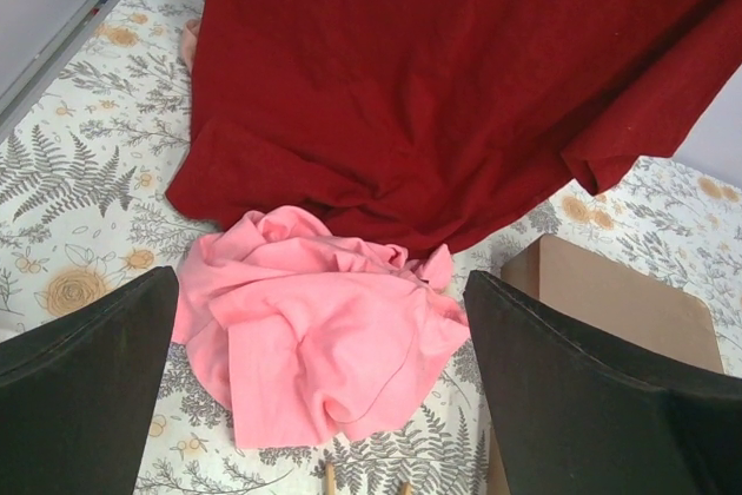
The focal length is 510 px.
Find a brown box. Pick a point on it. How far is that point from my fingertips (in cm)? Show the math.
Where the fingertips would meet: at (323, 281), depth ≈ 14.9 cm
Brown box: at (590, 288), depth ≈ 46.9 cm
Ahead = object depth - fingertip depth = 46.9 - 14.9 = 32.0 cm
Right of the fingertips ≈ 24.4 cm
Down from the fingertips ≈ 4.7 cm
Straight-line distance = √(ahead² + right² + down²) = √(32.0² + 24.4² + 4.7²) = 40.5 cm
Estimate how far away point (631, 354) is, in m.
0.086
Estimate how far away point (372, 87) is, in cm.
52.0
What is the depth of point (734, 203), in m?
0.750
